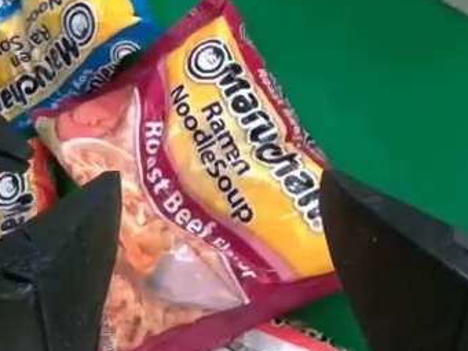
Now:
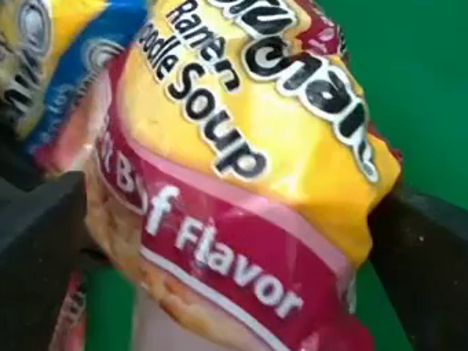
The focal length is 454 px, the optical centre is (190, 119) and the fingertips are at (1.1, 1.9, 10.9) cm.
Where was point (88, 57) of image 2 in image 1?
[113, 50]
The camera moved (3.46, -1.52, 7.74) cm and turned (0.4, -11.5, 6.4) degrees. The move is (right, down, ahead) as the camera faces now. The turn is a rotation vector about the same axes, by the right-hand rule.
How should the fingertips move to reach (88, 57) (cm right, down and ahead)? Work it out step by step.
In image 1: (113, 50)
Lens distortion: small
Corrected for the turn = (113, 50) rotated by (-0.4, 11.5, -6.4) degrees = (198, 58)
Parallax in x = 198 - 88 = 110 px
Pixels from centre = 198 - 190 = 8 px
Depth = (focal length * move right - pixels from centre * move ahead) / parallax = (454 * 3.46 - 8 * 7.74) / 110 = (1570.84 - 61.92) / 110 = 1508.92 / 110 = 13.7 cm
Right of the camera = (x - centre x) * depth / focal length = (88 - 190) * 13.7 / 454 = -3.1 cm
Down from the camera = (y - centre y) * depth / focal length = (57 - 119) * 13.7 / 454 = -1.9 cm
Offset = (right, down, depth) - fingertips = (-3.1, -1.9, 13.7) - (1.1, 1.9, 10.9) = (-4.2, -3.8, 2.8) cm
Between the fingers? no
